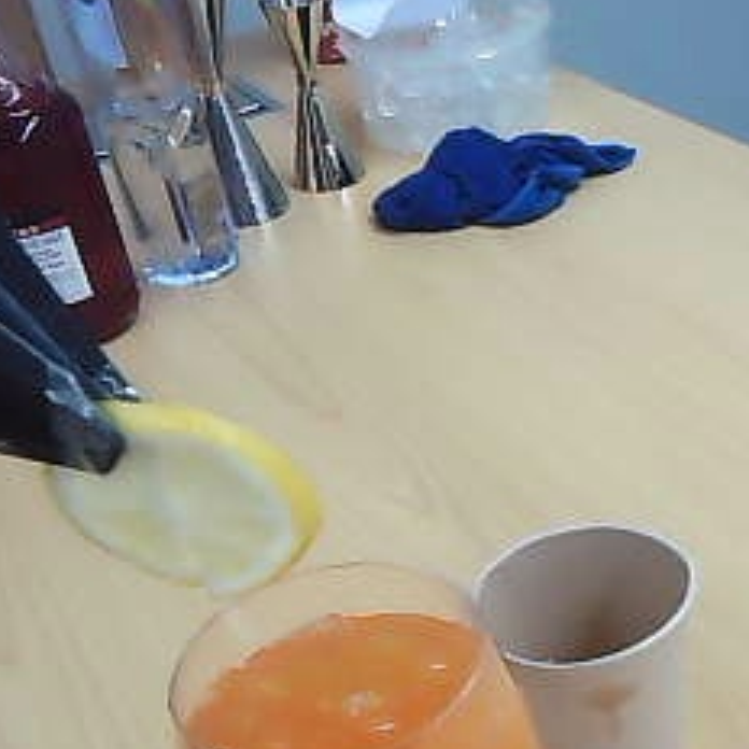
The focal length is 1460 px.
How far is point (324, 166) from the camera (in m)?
1.05
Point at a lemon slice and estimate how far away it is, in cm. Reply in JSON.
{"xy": [208, 505], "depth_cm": 27.9}
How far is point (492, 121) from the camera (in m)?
1.07
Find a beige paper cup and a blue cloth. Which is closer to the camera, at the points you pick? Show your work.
Beige paper cup: pixel (589, 602), depth ≈ 51.9 cm
Blue cloth: pixel (489, 182), depth ≈ 96.9 cm
Compare the depths: 51.9 < 96.9
Answer: beige paper cup
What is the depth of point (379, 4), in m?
1.07
